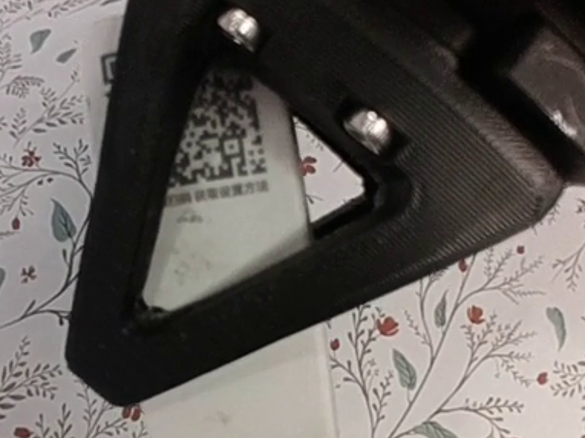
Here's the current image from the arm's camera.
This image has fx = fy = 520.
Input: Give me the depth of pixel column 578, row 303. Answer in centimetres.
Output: About 30.6 centimetres from the camera.
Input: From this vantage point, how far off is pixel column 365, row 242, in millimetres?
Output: It's about 70 millimetres away.
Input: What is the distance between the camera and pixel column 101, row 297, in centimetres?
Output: 8.0 centimetres or so.
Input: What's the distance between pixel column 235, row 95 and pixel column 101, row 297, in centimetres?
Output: About 3.9 centimetres, straight-line.
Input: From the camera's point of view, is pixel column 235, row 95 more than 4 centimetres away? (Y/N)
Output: Y
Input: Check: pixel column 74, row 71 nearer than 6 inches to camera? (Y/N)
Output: N
